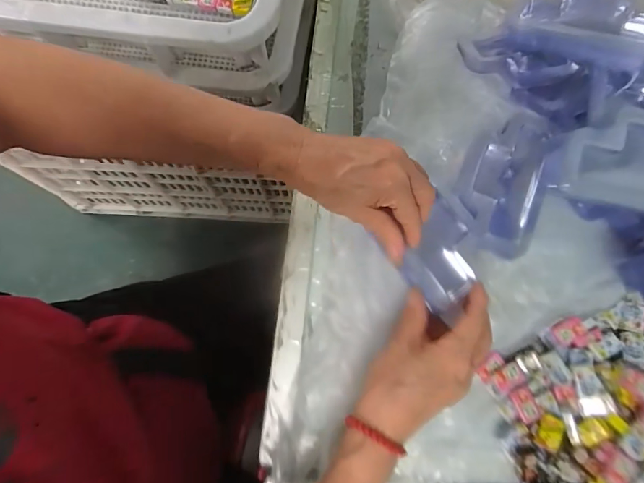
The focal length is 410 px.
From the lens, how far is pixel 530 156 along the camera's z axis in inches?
15.71

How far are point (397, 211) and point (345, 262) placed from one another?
3.87 inches

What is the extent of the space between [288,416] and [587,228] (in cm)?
32.2

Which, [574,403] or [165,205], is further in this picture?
[165,205]

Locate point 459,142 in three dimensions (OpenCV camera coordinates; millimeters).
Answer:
(136, -98, 396)

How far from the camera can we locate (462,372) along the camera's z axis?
0.28 meters

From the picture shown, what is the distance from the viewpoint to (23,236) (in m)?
1.07

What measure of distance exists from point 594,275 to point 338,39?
0.36 m

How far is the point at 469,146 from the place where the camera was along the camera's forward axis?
1.292 feet

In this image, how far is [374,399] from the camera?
0.28 m

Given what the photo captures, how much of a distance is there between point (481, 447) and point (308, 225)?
24.8 centimetres

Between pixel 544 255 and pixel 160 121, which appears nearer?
pixel 160 121

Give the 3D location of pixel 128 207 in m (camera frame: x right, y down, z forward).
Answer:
(-0.502, -0.089, 1.094)

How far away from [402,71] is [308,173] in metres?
0.19

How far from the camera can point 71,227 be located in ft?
3.62

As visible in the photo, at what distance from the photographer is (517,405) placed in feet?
1.12

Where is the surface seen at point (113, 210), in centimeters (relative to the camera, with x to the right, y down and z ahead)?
(-55.2, -8.1, 111.8)

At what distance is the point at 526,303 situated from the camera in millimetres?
363

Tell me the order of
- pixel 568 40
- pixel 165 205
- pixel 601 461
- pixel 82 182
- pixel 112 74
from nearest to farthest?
pixel 112 74 < pixel 601 461 < pixel 568 40 < pixel 82 182 < pixel 165 205

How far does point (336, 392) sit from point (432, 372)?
3.96 inches

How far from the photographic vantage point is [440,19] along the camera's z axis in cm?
40.1

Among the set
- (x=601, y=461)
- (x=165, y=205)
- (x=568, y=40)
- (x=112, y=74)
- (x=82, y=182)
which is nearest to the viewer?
(x=112, y=74)

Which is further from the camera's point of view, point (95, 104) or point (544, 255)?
point (544, 255)
